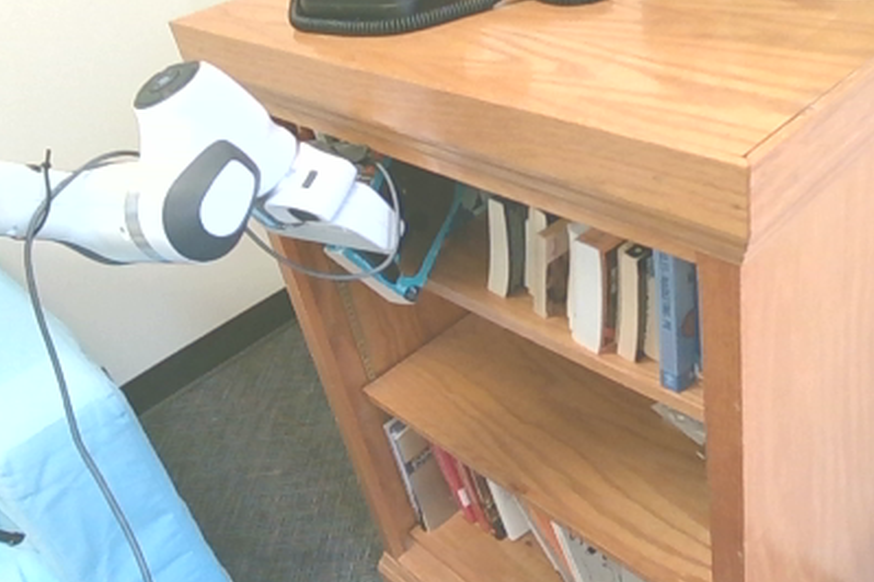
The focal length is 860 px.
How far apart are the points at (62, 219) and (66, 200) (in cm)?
1.8
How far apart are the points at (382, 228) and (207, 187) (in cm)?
18.2
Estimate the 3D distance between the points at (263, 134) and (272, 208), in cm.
7.6
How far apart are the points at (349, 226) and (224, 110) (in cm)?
15.5
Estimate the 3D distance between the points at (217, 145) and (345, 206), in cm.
13.5
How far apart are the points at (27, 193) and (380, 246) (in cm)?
30.6
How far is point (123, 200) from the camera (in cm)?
74.1
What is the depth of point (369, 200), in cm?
84.1
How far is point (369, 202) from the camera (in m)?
0.841
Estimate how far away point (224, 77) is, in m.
0.766
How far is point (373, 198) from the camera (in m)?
0.845
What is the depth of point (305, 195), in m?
0.821
